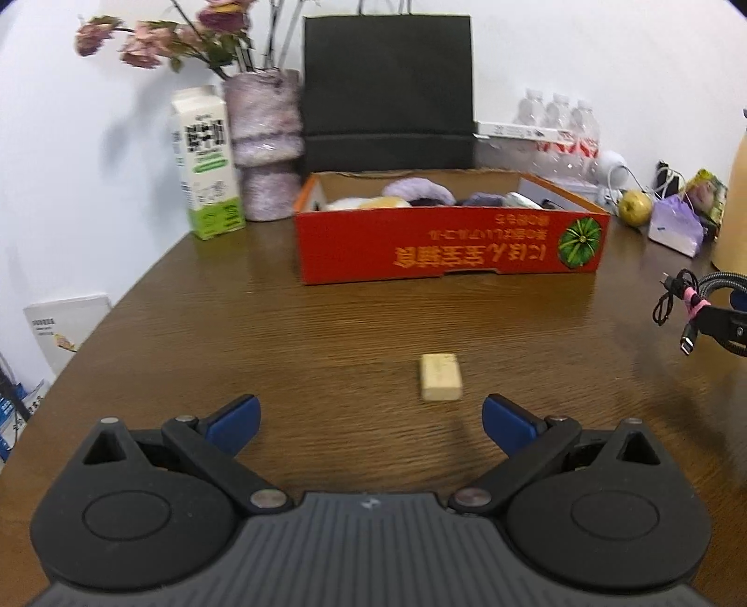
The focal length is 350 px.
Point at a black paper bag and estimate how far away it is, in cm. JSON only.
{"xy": [387, 93], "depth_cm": 43.7}
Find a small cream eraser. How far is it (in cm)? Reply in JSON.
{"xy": [440, 377], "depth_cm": 19.7}
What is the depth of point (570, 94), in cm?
51.8
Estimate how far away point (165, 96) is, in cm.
48.2
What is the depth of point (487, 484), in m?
0.06
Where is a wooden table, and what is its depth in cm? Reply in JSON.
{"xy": [280, 336], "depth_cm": 25.9}
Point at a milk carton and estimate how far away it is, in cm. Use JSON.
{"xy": [207, 164], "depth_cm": 42.7}
